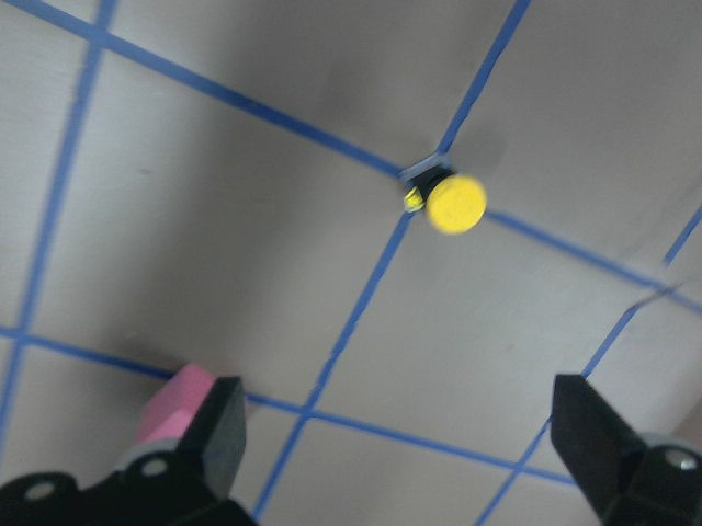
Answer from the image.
Prompt: depth from camera for the point at (x=276, y=124)
(Unit: cm) Roughly is fine. Reply in plain English.
Response: Approximately 36 cm.

Prompt: Could you check if the point at (x=51, y=252) is closer to the camera than 50 cm?
Response: yes

Prompt: The point at (x=61, y=406) nearer to the lens than the point at (x=511, y=444)?
Response: yes

Prompt: I want to know how far the point at (x=63, y=283) is from the camera. (Unit: cm) Roughly is fine. Reply in plain English.
Response: The depth is 39 cm.

Prompt: Guess how far the point at (x=516, y=460) is from the lens. (Unit: cm) Roughly is fine. Reply in plain English.
Response: It's roughly 54 cm from the lens.

Prompt: what depth is the point at (x=259, y=466) at
(Unit: cm) Roughly is fine. Reply in plain English.
Response: Estimated at 49 cm.

